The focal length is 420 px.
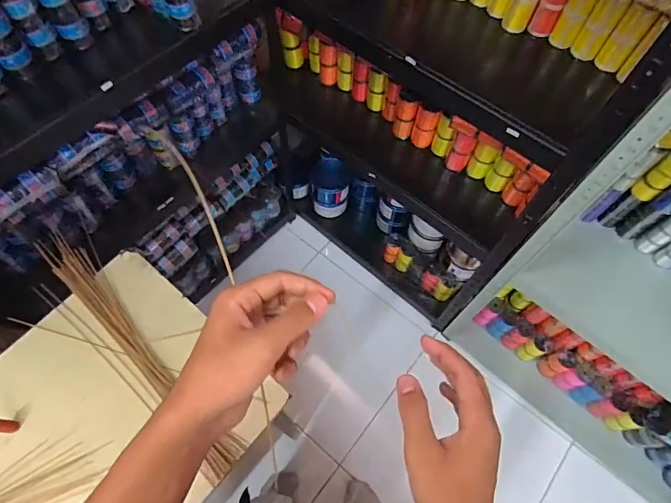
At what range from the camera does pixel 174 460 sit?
0.286 m

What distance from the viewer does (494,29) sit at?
0.811 m

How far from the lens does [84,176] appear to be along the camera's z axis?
86.1 centimetres

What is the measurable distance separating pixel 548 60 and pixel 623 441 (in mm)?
1097

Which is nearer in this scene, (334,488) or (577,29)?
(577,29)

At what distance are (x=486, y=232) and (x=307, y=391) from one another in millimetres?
743

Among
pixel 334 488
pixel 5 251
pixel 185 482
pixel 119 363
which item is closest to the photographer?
pixel 185 482

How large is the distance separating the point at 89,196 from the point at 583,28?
99.4 centimetres

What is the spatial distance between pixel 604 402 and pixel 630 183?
0.667 meters

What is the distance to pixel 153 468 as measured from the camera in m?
0.278

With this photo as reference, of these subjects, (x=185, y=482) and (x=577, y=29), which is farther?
(x=577, y=29)

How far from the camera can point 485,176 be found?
1.022 meters

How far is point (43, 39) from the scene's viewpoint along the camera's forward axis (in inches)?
26.86

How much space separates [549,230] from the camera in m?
0.794

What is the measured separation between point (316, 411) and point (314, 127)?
2.881ft

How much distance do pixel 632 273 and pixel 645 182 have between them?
0.224 m

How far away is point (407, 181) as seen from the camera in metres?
1.158

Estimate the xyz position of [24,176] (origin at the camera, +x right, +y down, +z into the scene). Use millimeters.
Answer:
(-539, -130, 713)

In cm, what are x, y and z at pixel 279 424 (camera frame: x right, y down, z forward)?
(-17.1, 52.1, 126.4)

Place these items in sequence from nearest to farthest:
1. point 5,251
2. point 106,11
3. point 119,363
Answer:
point 119,363, point 106,11, point 5,251

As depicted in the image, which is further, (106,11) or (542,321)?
(542,321)

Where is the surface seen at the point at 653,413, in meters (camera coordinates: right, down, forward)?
(0.841, 0.429, 1.156)

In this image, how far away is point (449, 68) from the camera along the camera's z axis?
89.1cm
